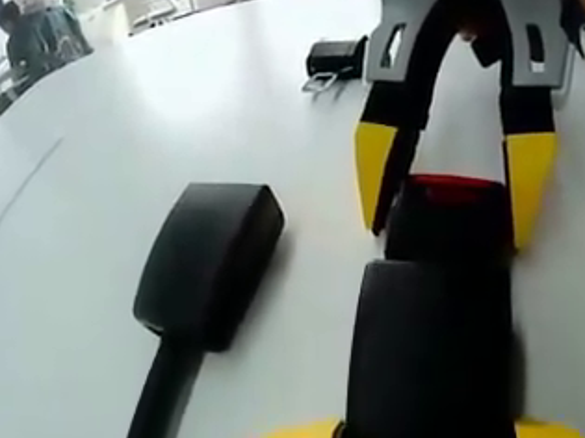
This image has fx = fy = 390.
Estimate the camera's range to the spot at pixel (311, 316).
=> 16.1 centimeters
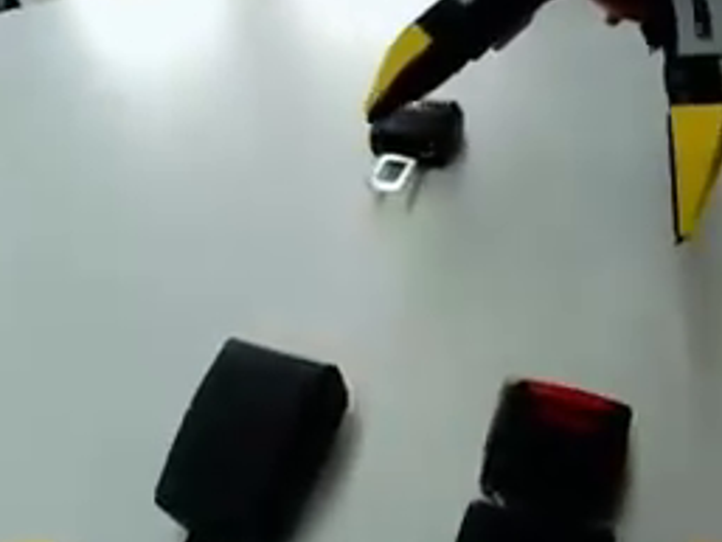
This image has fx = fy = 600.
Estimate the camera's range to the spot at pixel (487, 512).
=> 17.2 centimeters
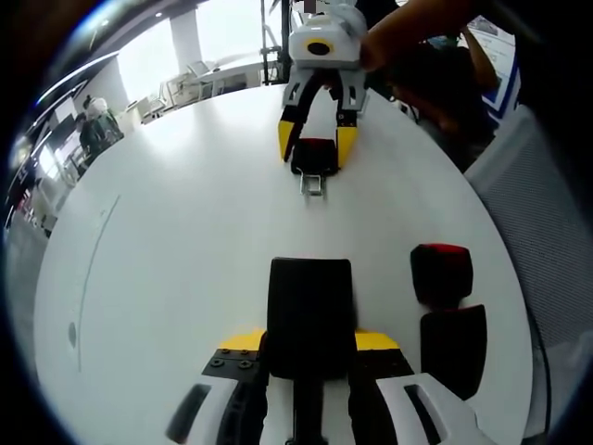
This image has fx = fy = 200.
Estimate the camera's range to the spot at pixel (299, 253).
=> 15.7 centimeters
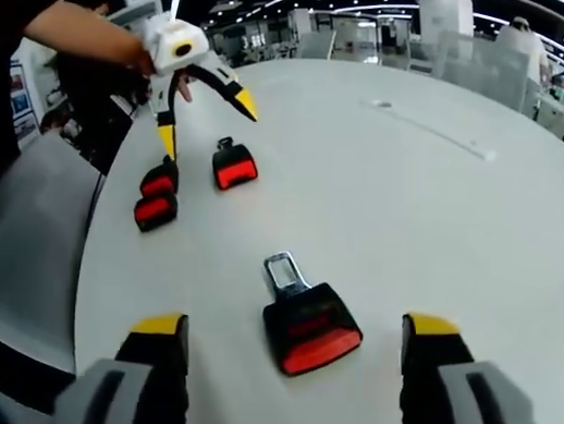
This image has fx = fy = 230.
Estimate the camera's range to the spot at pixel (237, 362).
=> 12.5 centimeters
